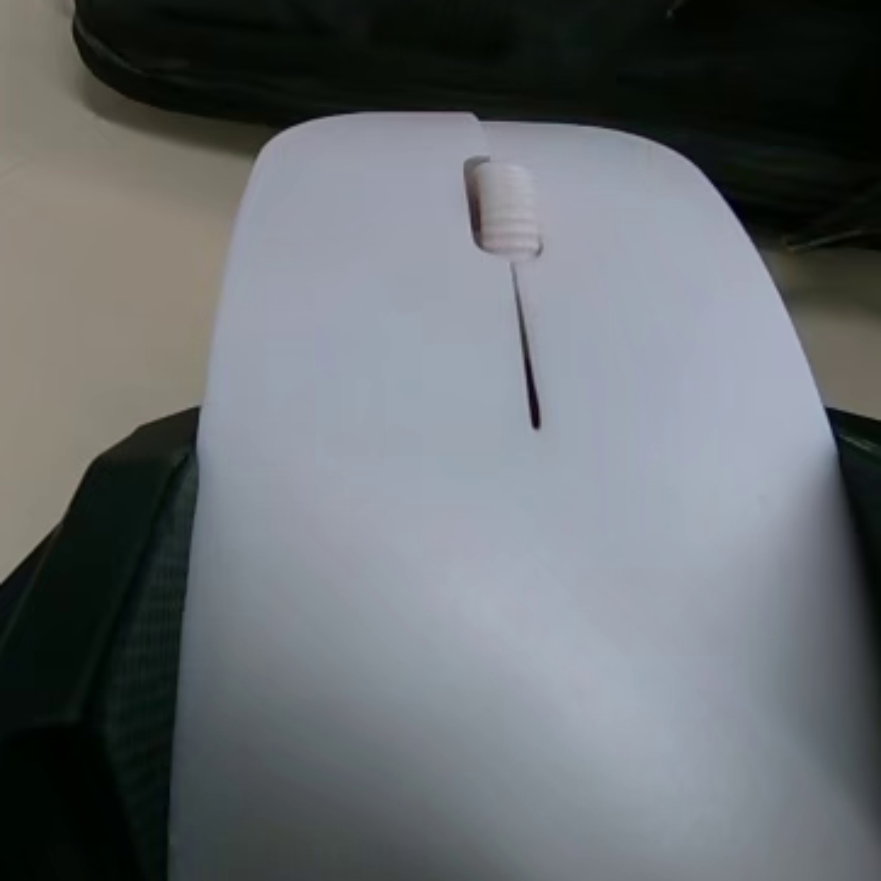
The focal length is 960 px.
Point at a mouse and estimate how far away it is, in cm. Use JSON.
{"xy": [532, 656], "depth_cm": 6.5}
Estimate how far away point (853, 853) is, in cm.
6.4
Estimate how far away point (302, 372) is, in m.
0.078
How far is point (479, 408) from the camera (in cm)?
7.6
